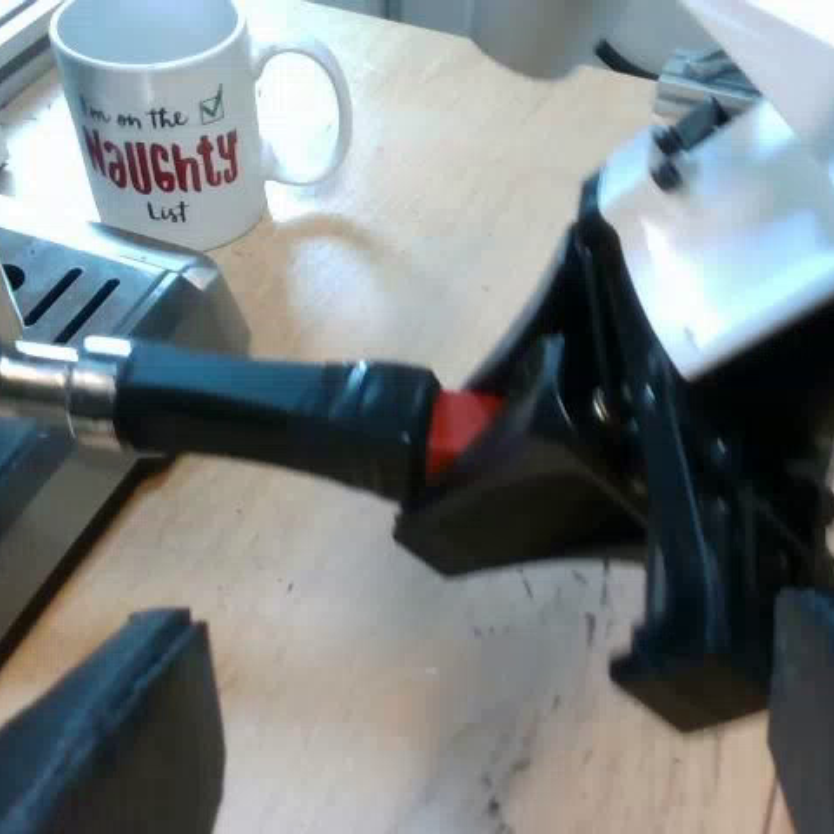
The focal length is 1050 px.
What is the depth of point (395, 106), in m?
0.58
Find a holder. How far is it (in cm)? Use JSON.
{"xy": [245, 409], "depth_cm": 23.1}
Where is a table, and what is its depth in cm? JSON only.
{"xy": [419, 226], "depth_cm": 51.4}
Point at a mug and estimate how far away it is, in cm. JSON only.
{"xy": [167, 122], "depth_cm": 44.0}
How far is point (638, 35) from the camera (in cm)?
131.6
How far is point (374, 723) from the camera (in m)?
0.34
